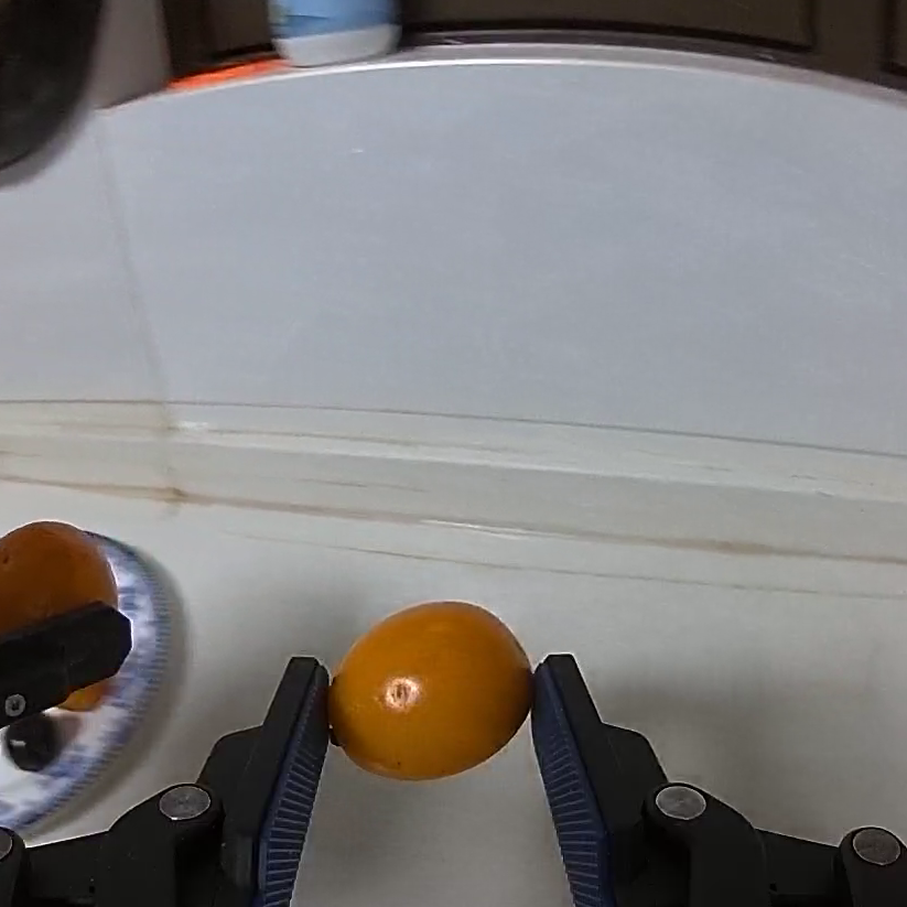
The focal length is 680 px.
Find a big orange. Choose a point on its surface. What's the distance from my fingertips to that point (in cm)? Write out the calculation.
Where the fingertips would meet: pixel (435, 679), depth ≈ 12.9 cm
Big orange: pixel (429, 695), depth ≈ 11.1 cm
Ahead = object depth - fingertip depth = 11.1 - 12.9 = -1.8 cm
Right of the fingertips ≈ -0.1 cm
Down from the fingertips ≈ -0.2 cm
Straight-line distance = √(ahead² + right² + down²) = √((-1.8)² + (-0.1)² + (-0.2)²) = 1.8 cm
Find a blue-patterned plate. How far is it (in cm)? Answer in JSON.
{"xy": [92, 735], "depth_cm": 26.7}
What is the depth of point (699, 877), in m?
0.063
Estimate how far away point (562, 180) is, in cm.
27.2
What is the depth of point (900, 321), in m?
0.266
